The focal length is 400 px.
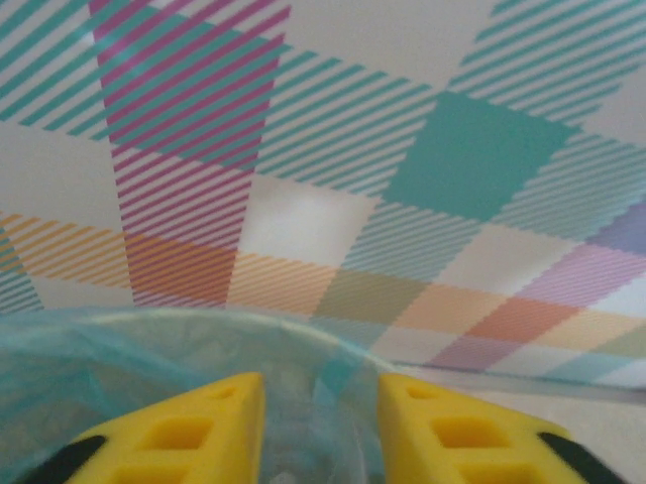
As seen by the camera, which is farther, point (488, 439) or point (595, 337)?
point (595, 337)

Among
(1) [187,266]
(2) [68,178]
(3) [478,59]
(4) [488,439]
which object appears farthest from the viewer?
(1) [187,266]

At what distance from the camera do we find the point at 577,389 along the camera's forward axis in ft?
1.820

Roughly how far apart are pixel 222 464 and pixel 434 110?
0.208 meters

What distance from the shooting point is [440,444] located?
0.061m

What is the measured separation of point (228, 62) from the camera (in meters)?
0.197

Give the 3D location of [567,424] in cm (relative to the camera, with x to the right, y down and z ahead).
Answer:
(32.4, 23.4, 50.7)

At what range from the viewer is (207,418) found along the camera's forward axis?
69 mm

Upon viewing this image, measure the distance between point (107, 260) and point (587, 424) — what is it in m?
0.606

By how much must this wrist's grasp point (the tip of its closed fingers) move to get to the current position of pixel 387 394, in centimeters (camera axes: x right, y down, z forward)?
(1.3, -0.5, -1.3)

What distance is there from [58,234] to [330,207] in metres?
0.213

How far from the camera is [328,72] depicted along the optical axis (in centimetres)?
20.1

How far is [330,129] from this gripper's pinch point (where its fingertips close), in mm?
169

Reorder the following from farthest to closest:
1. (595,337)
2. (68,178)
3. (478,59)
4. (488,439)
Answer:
(595,337) > (68,178) > (478,59) > (488,439)

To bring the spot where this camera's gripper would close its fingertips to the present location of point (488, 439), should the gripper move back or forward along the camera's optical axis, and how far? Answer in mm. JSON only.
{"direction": "back", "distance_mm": 26}

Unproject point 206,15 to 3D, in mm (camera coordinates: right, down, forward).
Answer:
(-50, -104, 179)

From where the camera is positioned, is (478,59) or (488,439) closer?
(488,439)

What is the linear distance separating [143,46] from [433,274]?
27.4cm

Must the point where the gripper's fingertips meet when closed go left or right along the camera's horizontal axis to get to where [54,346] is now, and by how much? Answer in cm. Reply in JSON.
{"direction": "left", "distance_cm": 7.7}

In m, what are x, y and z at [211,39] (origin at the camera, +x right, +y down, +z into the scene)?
(-0.050, -0.097, 0.188)

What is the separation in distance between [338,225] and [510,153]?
123mm

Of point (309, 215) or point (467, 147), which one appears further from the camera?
point (309, 215)

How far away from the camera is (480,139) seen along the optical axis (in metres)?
0.234

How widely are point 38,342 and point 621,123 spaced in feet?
0.960

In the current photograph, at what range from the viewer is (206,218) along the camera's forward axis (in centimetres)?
29.0

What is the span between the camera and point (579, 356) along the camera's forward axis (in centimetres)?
49.5

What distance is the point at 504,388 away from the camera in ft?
1.703
